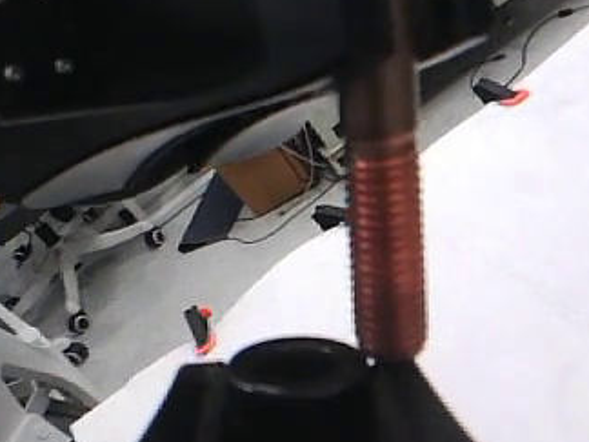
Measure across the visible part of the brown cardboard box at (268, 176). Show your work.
True span ≈ 22.0 cm
Edges: (236, 192), (301, 160)
Apparent span = √((301 - 236)² + (192 - 160)²) = 72 px
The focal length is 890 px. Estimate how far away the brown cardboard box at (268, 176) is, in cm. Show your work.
Distance = focal length · true span / apparent span = 890 · 22.0 / 72 = 271.9 cm
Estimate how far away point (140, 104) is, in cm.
12.9
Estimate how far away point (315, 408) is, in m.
0.10
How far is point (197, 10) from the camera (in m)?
0.13
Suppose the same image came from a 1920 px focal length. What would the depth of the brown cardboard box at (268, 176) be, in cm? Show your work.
Distance = focal length · true span / apparent span = 1920 · 22.0 / 72 = 586.7 cm
